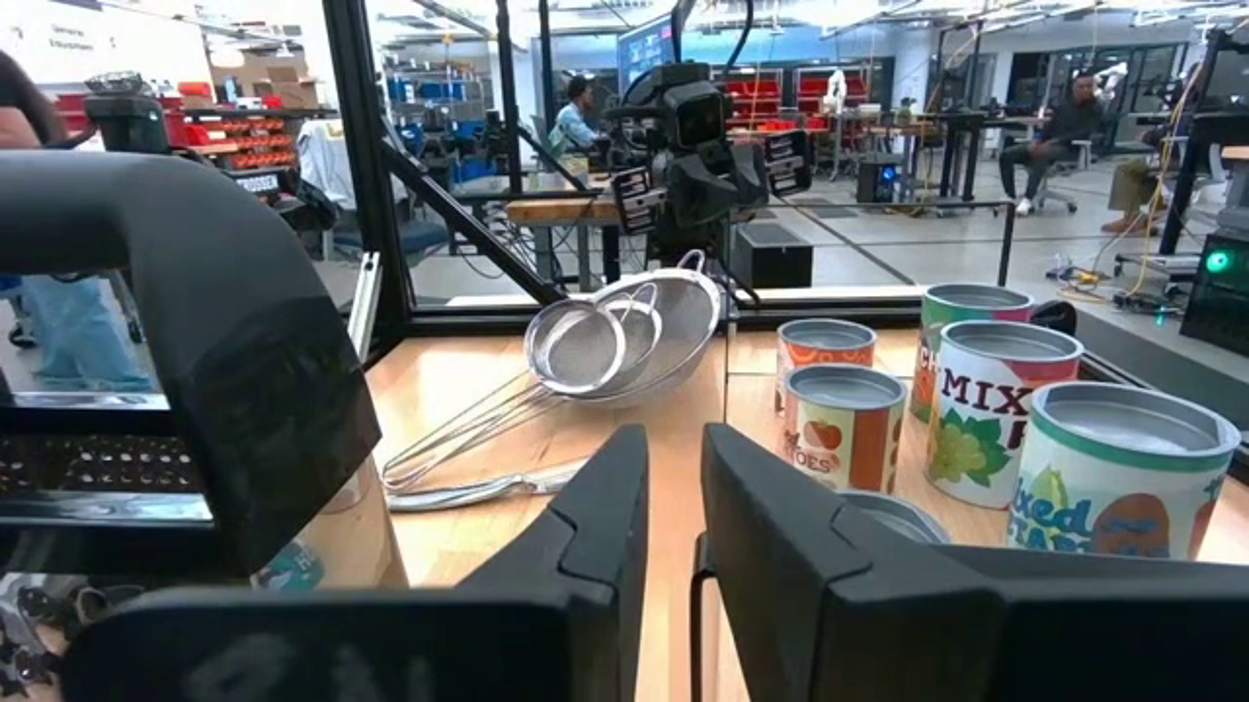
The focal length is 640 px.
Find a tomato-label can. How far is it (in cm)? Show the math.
Location: (844, 398)
Edge pixels: (785, 422), (900, 431)
Size in the image = √((900 − 785)² + (431 − 422)²) = 115 px
Real size ≈ 5.8 cm
Depth = focal length × real size / size in the image = 640 × 5.8 / 115 = 32.3 cm
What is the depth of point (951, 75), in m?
4.499
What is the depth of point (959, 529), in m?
0.315
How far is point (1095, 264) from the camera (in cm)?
416.8
